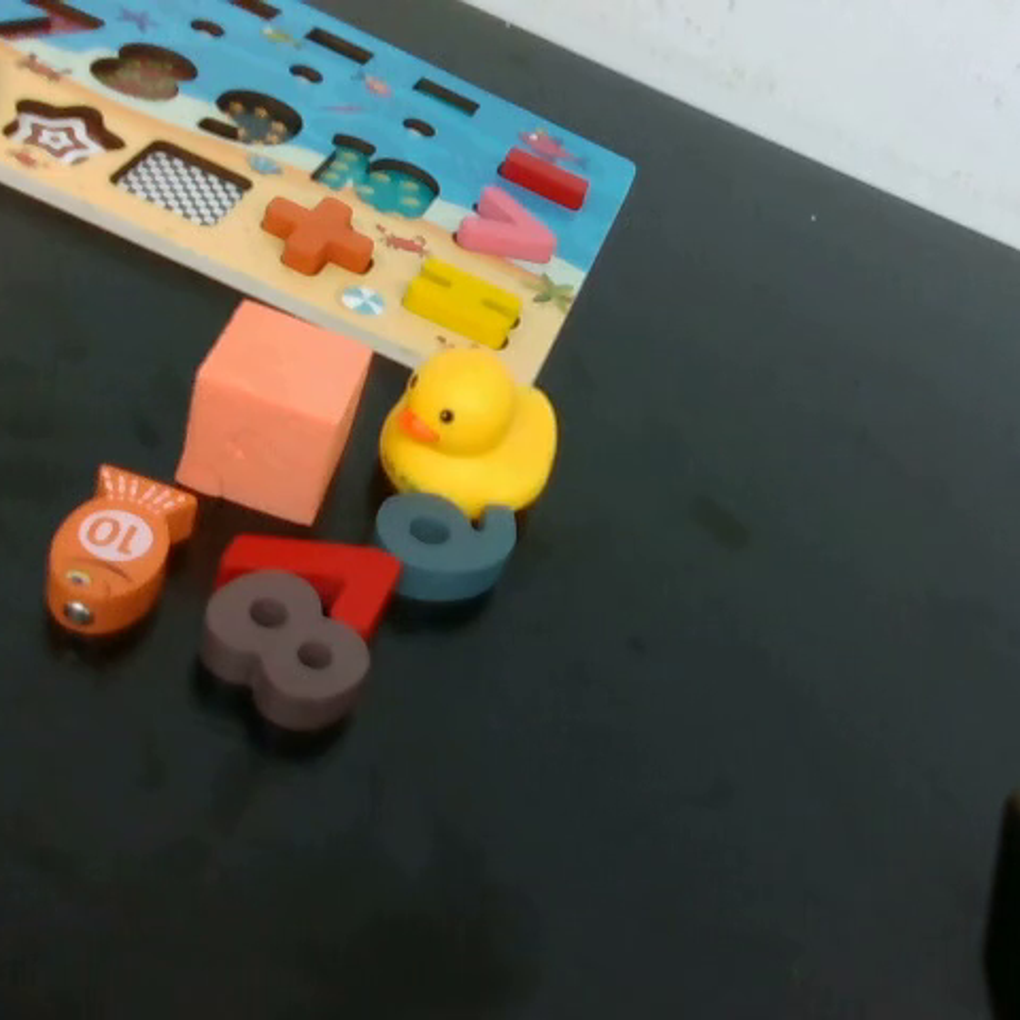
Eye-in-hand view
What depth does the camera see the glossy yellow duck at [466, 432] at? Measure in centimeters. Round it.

About 33 cm.

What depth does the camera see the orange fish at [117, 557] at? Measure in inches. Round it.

Around 11 in.

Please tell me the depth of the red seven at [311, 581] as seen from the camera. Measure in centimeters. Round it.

About 31 cm.

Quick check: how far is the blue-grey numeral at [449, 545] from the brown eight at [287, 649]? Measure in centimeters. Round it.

approx 6 cm

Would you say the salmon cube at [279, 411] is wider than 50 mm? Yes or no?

No

